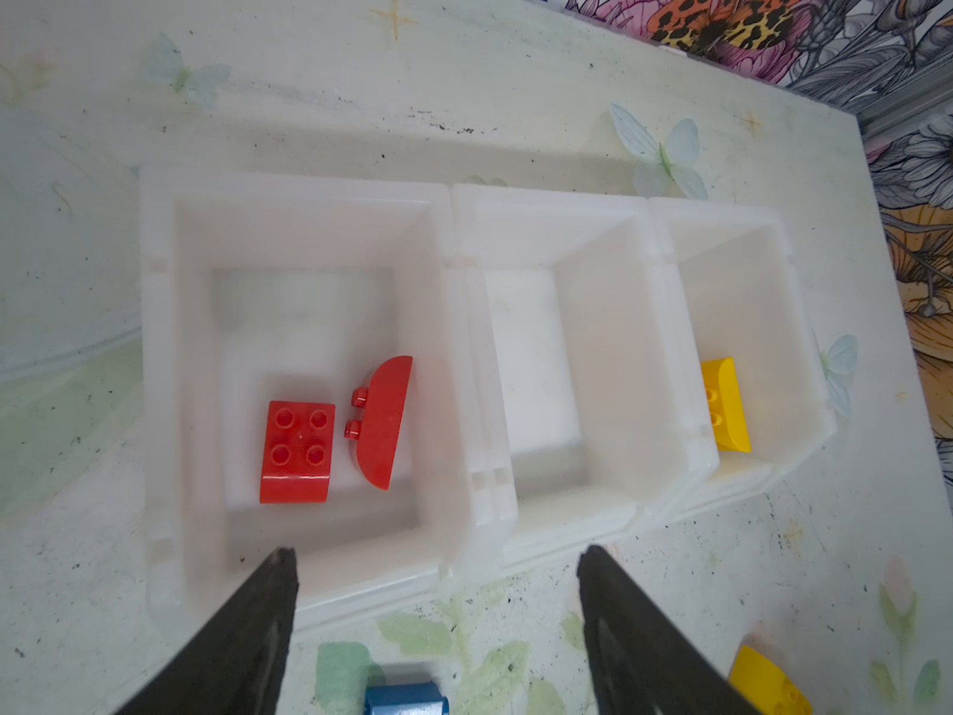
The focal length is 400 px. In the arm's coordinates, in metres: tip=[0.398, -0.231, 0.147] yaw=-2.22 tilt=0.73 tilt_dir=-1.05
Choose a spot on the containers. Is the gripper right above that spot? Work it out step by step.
Containers: pixel (551, 197)
Spot straight below the gripper: (363, 492)
Gap right in the image ≈ 0.079 m
Gap up in the image ≈ 0.139 m
Image right, in the arm's axes = (cos(yaw), sin(yaw)) = (cos(-2.22), sin(-2.22)) = (-0.605, -0.797)
Image up, in the arm's axes = (-sin(yaw), cos(yaw)) = (0.797, -0.605)
Move = gap right × image right + gap up × image up = 0.079 × (-0.605, -0.797) + 0.139 × (0.797, -0.605) = (0.063, -0.147) m
New position = tip + move = (0.398, -0.231) + (0.063, -0.147) = (0.461, -0.378) m
Length of the move = √(0.063² + (-0.147)²) = 0.160 m
Lined up (within 0.02 m)? 0.160 ≥ 0.02, so no
